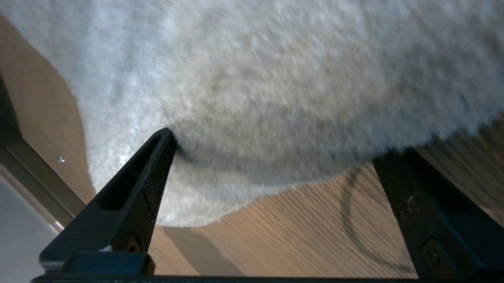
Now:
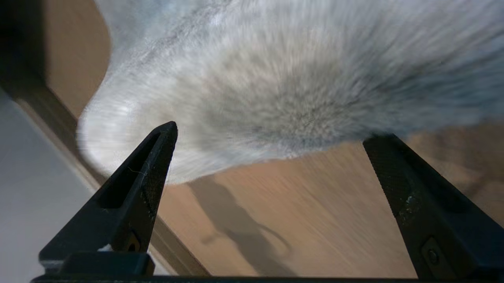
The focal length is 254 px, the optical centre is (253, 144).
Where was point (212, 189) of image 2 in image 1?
[192, 244]
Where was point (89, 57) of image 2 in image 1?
[43, 105]
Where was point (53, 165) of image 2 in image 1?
[26, 230]
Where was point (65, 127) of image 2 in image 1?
[41, 185]
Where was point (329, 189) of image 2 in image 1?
[327, 241]
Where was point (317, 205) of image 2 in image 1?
[316, 264]
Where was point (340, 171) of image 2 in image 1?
[335, 215]
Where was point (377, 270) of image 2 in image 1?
out of view
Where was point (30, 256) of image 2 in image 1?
out of view
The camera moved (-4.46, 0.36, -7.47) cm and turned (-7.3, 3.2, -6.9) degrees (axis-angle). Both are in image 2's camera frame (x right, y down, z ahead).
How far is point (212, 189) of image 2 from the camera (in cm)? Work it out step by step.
Match in image 1: (192, 244)
Lens distortion: small
Corrected for the turn = (192, 244) rotated by (7.3, -3.2, 6.9) degrees = (170, 201)
Parallax in x = 170 - 212 = -42 px
Pixels from centre = 170 - 253 = -83 px
Depth = (focal length * move right - pixels from centre * move ahead) / parallax = (254 * (-4.46) - (-83) * (-7.47)) / (-42) = (-1132.84 - 620.01) / (-42) = -1752.85 / (-42) = 41.7 cm
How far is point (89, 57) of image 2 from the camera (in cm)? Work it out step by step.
Match in image 1: (43, 105)
Lens distortion: small
Corrected for the turn = (43, 105) rotated by (7.3, -3.2, 6.9) degrees = (19, 40)
Parallax in x = 19 - 89 = -70 px
Pixels from centre = 19 - 253 = -234 px
Depth = (focal length * move right - pixels from centre * move ahead) / parallax = (254 * (-4.46) - (-234) * (-7.47)) / (-70) = (-1132.84 - 1747.98) / (-70) = -2880.82 / (-70) = 41.2 cm
